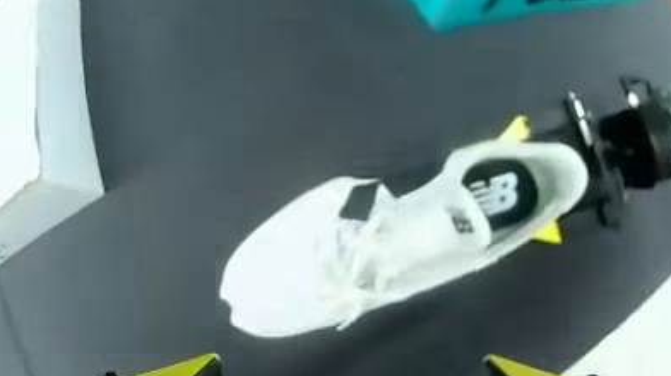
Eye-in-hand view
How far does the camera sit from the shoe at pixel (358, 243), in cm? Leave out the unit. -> 23.8
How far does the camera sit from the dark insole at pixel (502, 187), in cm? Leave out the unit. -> 29.2
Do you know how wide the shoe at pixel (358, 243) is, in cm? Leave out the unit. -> 8.7
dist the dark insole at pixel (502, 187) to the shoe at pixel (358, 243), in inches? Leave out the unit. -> 5.6
